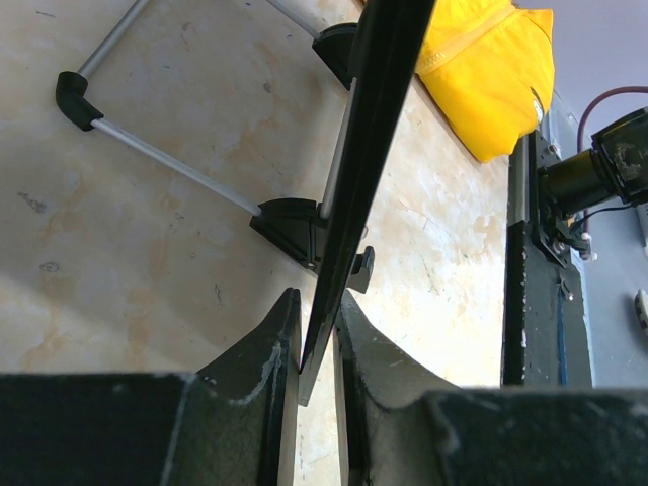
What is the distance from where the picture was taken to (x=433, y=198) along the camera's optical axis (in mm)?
358

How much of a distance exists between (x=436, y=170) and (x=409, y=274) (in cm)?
12.1

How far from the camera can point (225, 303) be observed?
0.199 metres

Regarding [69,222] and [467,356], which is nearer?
[69,222]

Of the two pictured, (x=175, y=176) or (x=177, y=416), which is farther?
(x=175, y=176)

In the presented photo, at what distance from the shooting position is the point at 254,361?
84mm

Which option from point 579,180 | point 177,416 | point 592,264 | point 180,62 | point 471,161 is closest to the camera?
point 177,416

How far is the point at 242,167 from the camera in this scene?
0.761 feet

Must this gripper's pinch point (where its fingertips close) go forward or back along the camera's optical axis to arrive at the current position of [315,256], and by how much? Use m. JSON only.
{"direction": "forward", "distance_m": 0.080}

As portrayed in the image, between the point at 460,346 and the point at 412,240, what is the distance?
82mm

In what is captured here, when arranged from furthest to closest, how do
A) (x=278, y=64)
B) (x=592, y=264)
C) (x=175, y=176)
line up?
(x=592, y=264) > (x=278, y=64) > (x=175, y=176)

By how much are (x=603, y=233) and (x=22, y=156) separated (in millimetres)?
716

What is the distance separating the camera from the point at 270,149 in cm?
25.1

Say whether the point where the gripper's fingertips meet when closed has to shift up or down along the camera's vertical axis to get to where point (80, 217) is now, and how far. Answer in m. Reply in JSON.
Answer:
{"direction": "up", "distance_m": 0.029}

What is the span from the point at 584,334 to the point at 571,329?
3.2cm

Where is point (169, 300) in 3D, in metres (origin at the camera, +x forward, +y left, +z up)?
(0.182, 0.065, -0.024)

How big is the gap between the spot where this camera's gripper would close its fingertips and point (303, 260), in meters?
0.083

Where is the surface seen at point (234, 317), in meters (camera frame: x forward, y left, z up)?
(0.200, 0.041, -0.034)

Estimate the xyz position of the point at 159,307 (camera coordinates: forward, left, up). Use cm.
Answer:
(17.8, 6.8, -2.6)

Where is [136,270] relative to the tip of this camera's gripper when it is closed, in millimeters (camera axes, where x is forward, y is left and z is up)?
(28, 74, 8)

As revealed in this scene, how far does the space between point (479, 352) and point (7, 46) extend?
0.329 m

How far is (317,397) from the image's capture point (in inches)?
8.52

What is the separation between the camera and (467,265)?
0.357 metres

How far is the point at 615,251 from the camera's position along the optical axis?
650mm

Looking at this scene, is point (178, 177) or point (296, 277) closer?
point (178, 177)

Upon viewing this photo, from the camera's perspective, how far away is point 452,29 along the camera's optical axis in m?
0.417

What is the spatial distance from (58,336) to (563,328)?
0.427 meters
